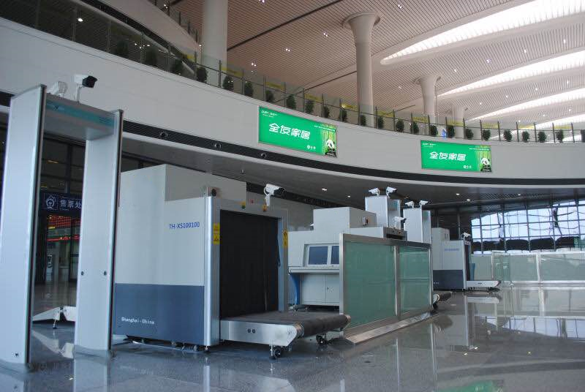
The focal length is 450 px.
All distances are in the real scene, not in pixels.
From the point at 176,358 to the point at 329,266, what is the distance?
149 inches

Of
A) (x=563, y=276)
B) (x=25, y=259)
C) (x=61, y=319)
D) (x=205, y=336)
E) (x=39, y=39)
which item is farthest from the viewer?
(x=563, y=276)

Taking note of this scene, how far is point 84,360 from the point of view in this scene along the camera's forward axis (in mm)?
4816

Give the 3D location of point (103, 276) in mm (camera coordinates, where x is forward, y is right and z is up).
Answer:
(5008, -2087, -892)

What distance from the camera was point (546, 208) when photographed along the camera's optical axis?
27.4 m

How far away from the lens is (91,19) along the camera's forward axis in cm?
1151

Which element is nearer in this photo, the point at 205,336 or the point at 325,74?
the point at 205,336

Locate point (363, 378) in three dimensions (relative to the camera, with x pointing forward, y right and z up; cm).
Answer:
(412, 64, -166)

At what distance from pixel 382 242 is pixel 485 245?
79.8ft

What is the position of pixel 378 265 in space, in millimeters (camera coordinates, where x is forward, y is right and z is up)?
(7176, 1359, -1105)

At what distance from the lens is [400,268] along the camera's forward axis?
798 centimetres

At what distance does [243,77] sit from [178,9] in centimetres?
633

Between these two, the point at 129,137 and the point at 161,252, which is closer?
the point at 161,252

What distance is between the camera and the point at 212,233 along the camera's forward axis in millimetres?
5242

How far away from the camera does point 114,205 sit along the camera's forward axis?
16.5 ft

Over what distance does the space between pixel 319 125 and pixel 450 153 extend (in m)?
7.30

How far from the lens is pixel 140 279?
230 inches

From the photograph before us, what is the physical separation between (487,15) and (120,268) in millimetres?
19936

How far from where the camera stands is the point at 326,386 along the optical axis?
12.7ft

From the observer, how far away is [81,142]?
13859 mm

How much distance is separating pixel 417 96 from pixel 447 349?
1053 inches

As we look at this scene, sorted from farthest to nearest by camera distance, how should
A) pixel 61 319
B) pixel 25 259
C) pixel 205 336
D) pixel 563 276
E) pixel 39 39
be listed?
pixel 563 276, pixel 39 39, pixel 61 319, pixel 205 336, pixel 25 259

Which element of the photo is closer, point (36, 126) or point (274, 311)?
point (36, 126)
